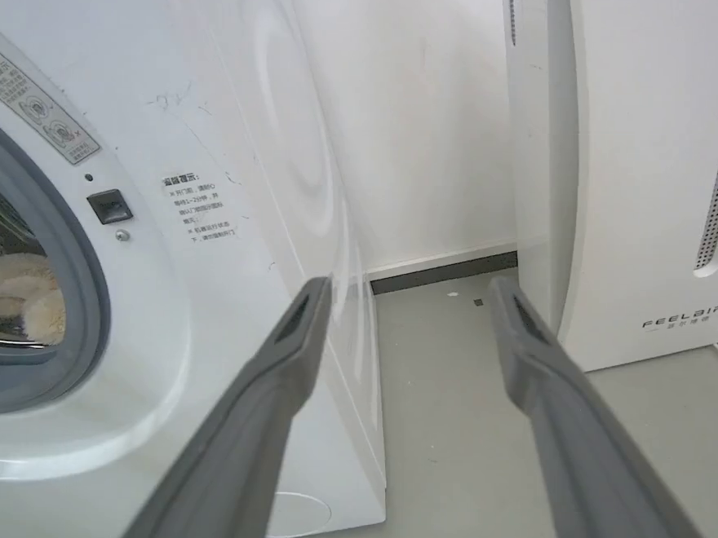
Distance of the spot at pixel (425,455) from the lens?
approx. 59.0cm

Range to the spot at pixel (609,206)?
approx. 43.2cm

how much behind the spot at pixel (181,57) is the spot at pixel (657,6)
approx. 9.9cm

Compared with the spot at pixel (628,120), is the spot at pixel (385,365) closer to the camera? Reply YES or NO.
NO

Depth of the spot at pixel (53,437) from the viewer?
approx. 43.2cm

